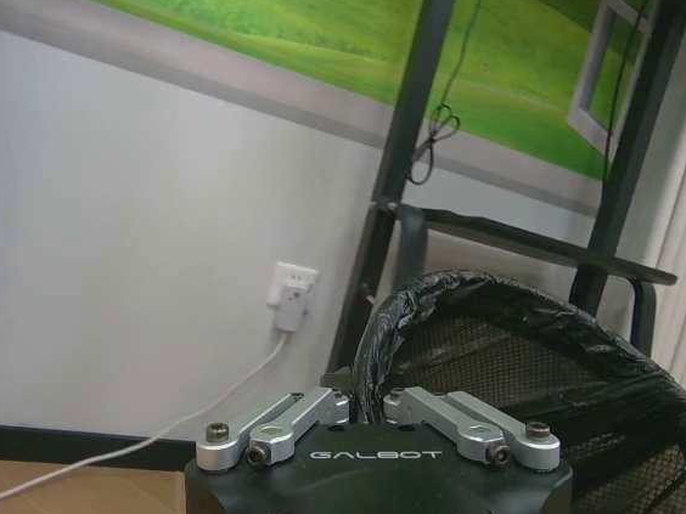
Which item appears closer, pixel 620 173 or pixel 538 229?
pixel 620 173

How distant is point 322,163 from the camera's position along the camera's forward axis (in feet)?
2.955

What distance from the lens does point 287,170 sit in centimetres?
88.1

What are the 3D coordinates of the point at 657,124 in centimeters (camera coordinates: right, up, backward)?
(69.0, 29.1, -106.0)

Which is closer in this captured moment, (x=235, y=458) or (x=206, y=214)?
(x=235, y=458)

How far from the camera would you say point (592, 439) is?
0.916ft

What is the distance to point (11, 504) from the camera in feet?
2.278

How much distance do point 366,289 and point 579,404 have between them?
0.531m

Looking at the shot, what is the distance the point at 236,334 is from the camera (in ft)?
2.929

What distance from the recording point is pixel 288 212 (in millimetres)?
892

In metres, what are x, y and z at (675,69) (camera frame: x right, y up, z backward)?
(0.717, 0.404, -1.046)

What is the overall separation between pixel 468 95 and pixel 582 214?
40.0 centimetres

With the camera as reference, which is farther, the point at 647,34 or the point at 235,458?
the point at 647,34

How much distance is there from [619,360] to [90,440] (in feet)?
2.832

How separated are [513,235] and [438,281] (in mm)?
471

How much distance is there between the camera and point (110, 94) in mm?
773

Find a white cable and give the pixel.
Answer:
(125, 450)

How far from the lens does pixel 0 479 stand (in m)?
0.740
